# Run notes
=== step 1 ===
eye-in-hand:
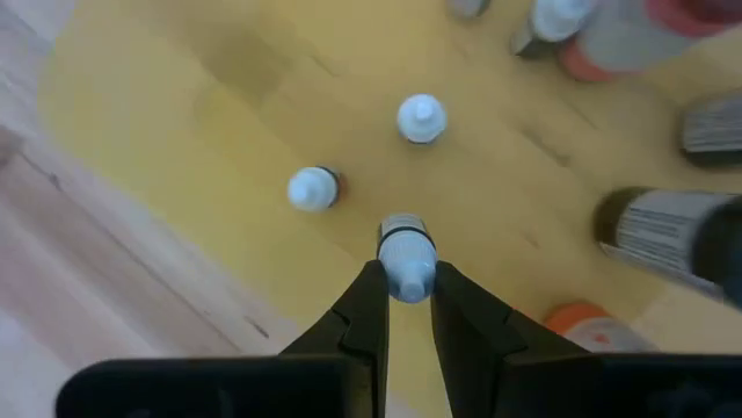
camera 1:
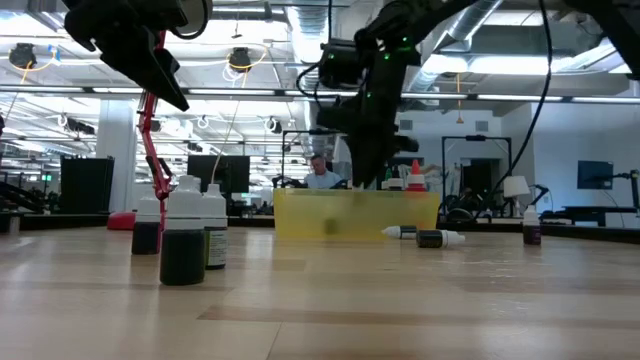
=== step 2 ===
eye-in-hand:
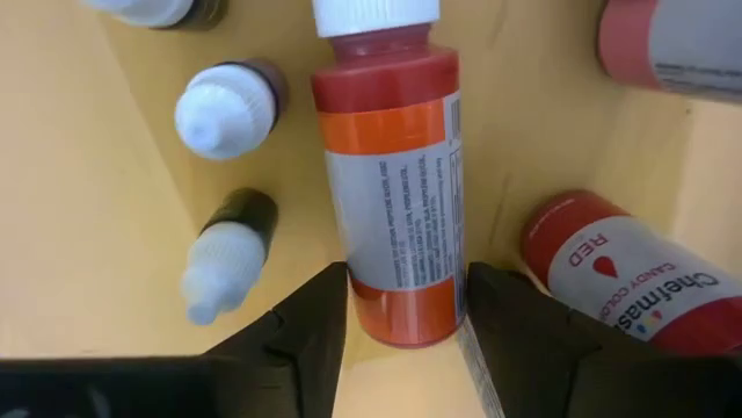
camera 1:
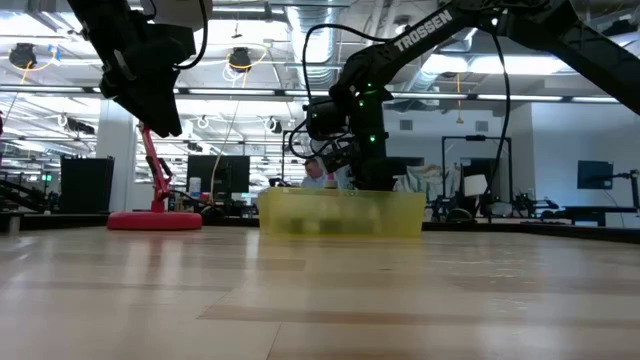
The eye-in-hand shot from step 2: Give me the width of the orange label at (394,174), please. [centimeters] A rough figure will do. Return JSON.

{"value_cm": 3}

